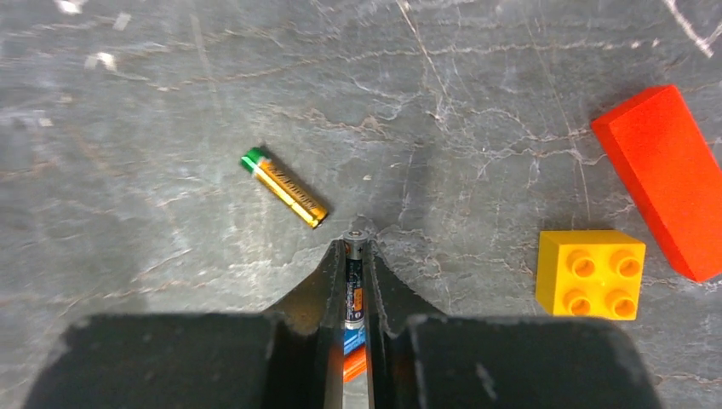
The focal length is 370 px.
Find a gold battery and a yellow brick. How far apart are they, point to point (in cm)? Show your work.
Gold battery: at (285, 187), depth ≈ 15.3 cm
Yellow brick: at (590, 273), depth ≈ 13.6 cm
Offset in the image plane ≈ 12.1 cm
Depth offset = 15.3 − 13.6 = 1.7 cm
Total distance = √(offset in the image plane² + depth offset²) = √(12.1² + 1.7²) = 12.2 cm
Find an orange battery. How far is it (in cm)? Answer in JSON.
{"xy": [354, 363], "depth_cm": 16.8}
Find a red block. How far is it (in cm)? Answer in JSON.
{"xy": [673, 179], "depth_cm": 13.6}
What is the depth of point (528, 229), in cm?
15.8
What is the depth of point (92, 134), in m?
0.16
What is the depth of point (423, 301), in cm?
8.8
